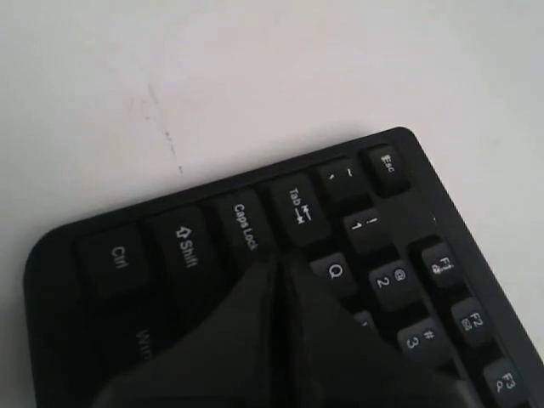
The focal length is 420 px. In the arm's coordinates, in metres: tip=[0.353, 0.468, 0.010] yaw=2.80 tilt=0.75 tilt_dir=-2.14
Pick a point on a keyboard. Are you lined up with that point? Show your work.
Keyboard: at (184, 247)
Going straight down, the gripper lands at: (260, 311)
Error right in the image ≈ -0.027 m
Error up in the image ≈ 0.015 m
Image right, in the arm's axes = (cos(yaw), sin(yaw)) = (cos(2.80), sin(2.80)) = (-0.942, 0.335)
Image up, in the arm's axes = (-sin(yaw), cos(yaw)) = (-0.335, -0.942)
Move = error right · image right + error up · image up = -0.027 · (-0.942, 0.335) + 0.015 · (-0.335, -0.942) = (0.020, -0.023) m
Target = tip + move = (0.353, 0.468) + (0.020, -0.023) = (0.373, 0.445) m
Length of the move = √(0.020² + (-0.023)²) = 0.030 m
Lined up (within 0.02 m)? 0.030 ≥ 0.02, so no
